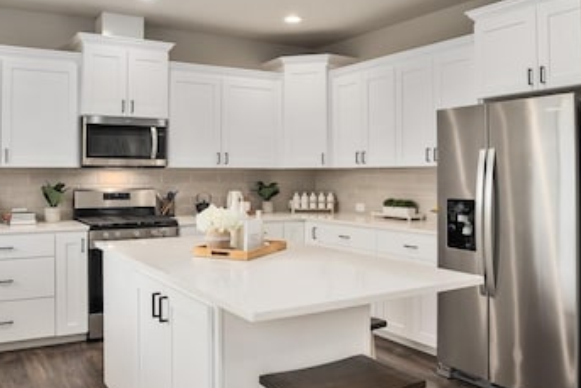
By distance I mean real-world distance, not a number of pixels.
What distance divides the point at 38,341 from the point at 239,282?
9.26 feet

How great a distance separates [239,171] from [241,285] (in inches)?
149

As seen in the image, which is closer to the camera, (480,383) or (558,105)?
(558,105)

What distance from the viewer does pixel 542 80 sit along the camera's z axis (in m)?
3.34

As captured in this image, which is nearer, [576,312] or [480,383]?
[576,312]

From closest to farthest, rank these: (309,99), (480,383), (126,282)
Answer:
(126,282)
(480,383)
(309,99)

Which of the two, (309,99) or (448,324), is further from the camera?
(309,99)

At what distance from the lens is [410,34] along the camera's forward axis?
5030 mm

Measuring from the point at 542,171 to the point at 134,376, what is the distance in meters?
2.35

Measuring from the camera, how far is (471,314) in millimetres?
3509

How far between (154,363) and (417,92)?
9.76ft

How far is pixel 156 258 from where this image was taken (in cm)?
252

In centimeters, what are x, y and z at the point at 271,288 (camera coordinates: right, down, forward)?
(-7, 32, 192)

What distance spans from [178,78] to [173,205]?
3.83 feet

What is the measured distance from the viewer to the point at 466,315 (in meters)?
3.54

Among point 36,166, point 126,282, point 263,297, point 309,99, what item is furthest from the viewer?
point 309,99

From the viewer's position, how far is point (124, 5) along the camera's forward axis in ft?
14.4

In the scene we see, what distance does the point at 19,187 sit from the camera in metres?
4.52

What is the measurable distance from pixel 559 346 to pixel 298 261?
1.55 meters

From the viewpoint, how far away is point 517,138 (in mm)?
3219

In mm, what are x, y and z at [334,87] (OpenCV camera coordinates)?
(398, -999, 5261)

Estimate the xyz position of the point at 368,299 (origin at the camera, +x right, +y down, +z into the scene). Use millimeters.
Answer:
(243, 333, 1854)

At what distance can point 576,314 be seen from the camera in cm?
303
